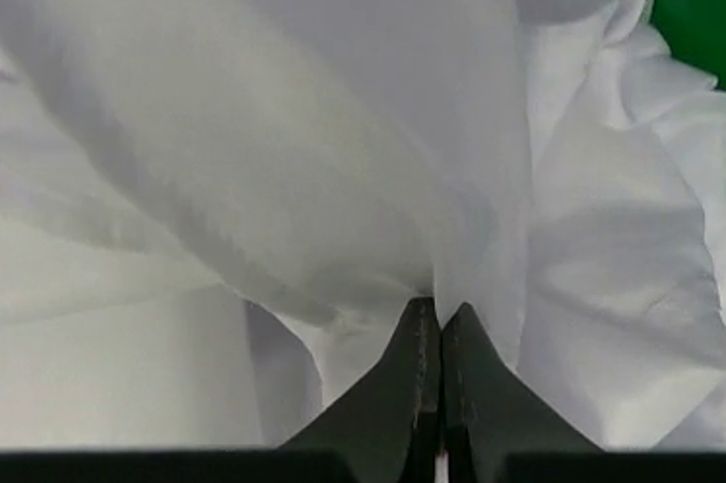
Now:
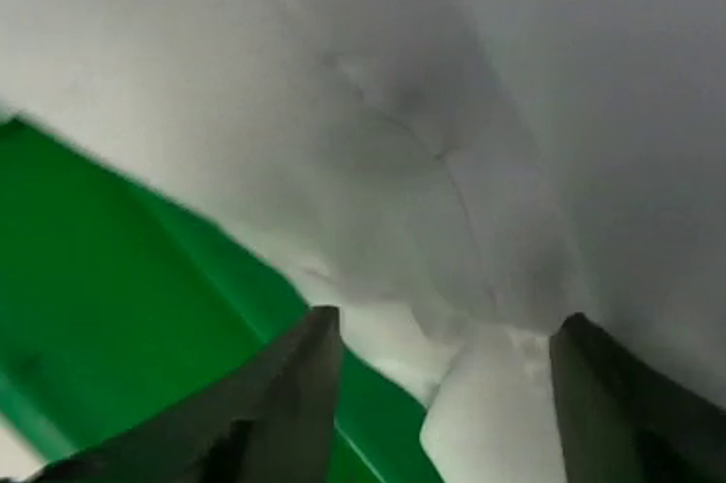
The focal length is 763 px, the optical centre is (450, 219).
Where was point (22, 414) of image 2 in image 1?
moved
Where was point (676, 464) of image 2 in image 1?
on the gripper
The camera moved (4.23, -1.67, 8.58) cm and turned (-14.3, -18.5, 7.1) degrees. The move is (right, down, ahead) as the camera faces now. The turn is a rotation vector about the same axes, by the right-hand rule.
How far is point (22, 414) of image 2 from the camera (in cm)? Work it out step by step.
In image 1: it moved, so can't triangulate
Depth: about 14.8 cm
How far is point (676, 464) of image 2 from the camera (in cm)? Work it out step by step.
In image 1: it moves with the camera, so can't triangulate
Depth: about 7.4 cm
